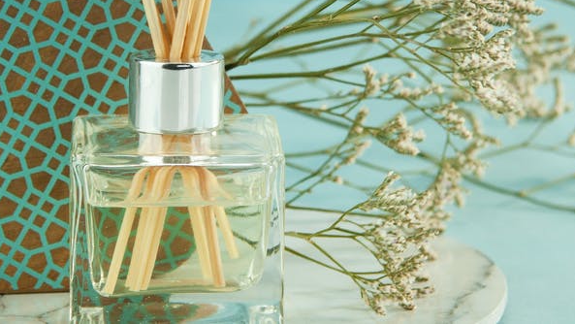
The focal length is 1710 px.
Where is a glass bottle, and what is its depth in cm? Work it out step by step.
Pixel: (177, 204)
Edge pixels: (177, 62), (177, 320)
Span in the image = 320 - 62 = 258 px
Physical span ≈ 7.9 cm
Distance = focal length · physical span / span in the image = 1710 · 7.9 / 258 = 52.4 cm
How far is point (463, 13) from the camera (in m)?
0.54
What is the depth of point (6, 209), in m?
0.56
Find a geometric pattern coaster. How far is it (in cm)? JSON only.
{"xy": [21, 116], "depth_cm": 55.9}
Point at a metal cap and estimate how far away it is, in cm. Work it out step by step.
Pixel: (175, 93)
Edge pixels: (127, 93), (221, 93)
Span in the image = 221 - 127 = 94 px
Physical span ≈ 2.8 cm
Distance = focal length · physical span / span in the image = 1710 · 2.8 / 94 = 50.9 cm
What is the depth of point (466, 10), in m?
0.54
